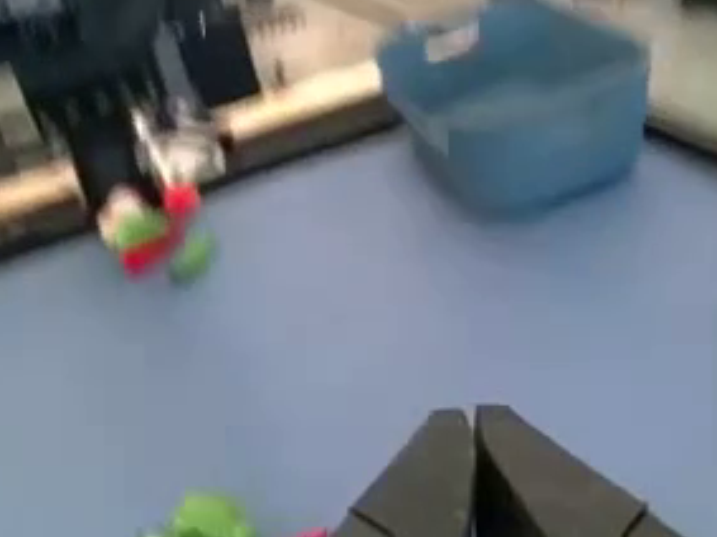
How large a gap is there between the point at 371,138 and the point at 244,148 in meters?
0.109

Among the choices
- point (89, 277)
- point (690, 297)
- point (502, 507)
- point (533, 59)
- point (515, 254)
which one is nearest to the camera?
point (502, 507)

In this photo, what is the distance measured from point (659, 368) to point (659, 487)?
3.03 inches

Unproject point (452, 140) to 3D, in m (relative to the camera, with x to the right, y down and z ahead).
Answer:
(0.061, -0.081, 0.531)

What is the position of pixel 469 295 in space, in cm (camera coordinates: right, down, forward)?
(6.5, 1.6, 47.5)

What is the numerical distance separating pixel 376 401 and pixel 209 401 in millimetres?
94

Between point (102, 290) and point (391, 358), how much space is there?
242mm

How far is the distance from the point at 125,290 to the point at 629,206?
0.340 metres

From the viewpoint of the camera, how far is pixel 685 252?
0.463 m

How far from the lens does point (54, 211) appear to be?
2.251 ft

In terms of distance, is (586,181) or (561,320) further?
(586,181)

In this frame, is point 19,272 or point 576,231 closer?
point 576,231

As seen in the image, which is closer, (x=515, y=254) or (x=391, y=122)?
(x=515, y=254)

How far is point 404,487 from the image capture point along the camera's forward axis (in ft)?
0.257

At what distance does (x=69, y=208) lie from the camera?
2.246 feet

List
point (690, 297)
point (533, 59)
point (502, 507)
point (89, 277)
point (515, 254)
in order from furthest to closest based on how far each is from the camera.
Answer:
point (533, 59)
point (89, 277)
point (515, 254)
point (690, 297)
point (502, 507)

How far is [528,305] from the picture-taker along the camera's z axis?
45.2 cm

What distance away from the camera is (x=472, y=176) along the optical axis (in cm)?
53.7

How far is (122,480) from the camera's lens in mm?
400

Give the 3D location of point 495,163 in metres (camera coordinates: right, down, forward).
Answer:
(0.085, -0.065, 0.513)

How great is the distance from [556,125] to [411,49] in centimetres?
21.4

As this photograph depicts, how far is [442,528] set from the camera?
69 mm

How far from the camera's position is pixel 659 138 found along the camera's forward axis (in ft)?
1.946
